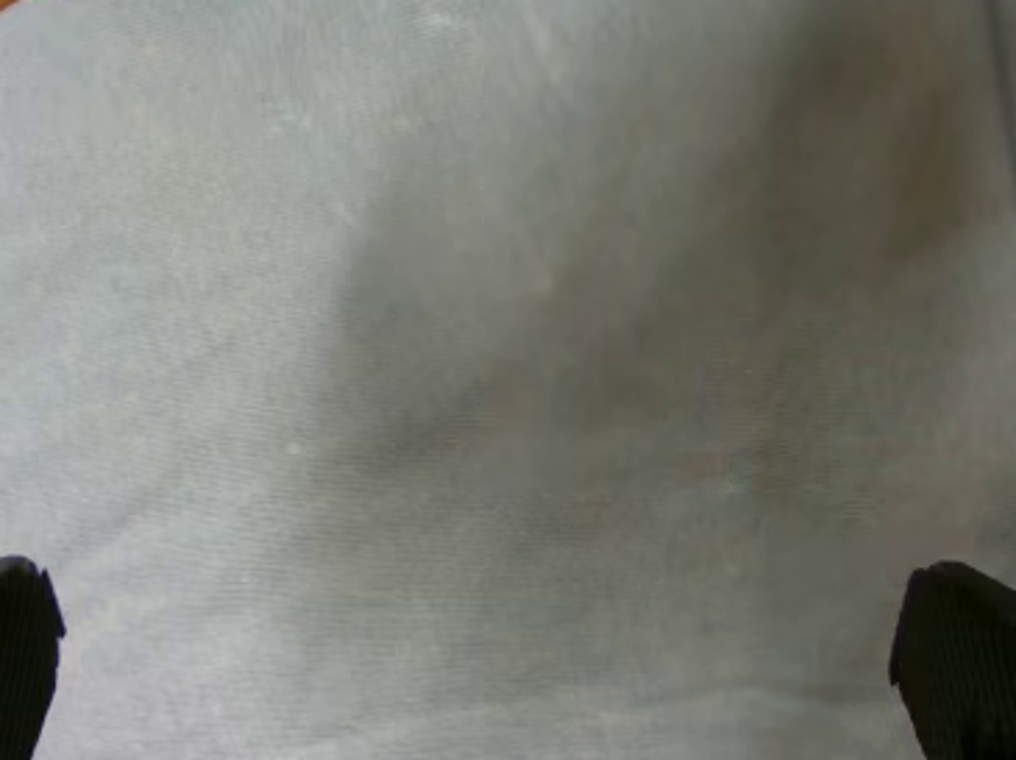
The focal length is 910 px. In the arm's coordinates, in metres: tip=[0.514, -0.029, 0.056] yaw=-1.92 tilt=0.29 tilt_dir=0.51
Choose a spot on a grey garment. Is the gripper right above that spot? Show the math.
Grey garment: at (524, 265)
Going straight down, the gripper lands at: (555, 405)
Offset right in the picture ≈ -0.005 m
Offset up in the picture ≈ 0.024 m
Picture right, in the arm's axes = (cos(yaw), sin(yaw)) = (cos(-1.92), sin(-1.92)) = (-0.342, -0.940)
Picture up, in the arm's axes = (-sin(yaw), cos(yaw)) = (0.940, -0.342)
Move = offset right × picture right + offset up × picture up = -0.005 × (-0.342, -0.940) + 0.024 × (0.940, -0.342) = (0.024, -0.004) m
Target = tip + move = (0.514, -0.029) + (0.024, -0.004) = (0.538, -0.033) m
Distance to move = √(0.024² + (-0.004)²) = 0.024 m
Lined up (within 0.02 m)? 0.024 ≥ 0.02, so no
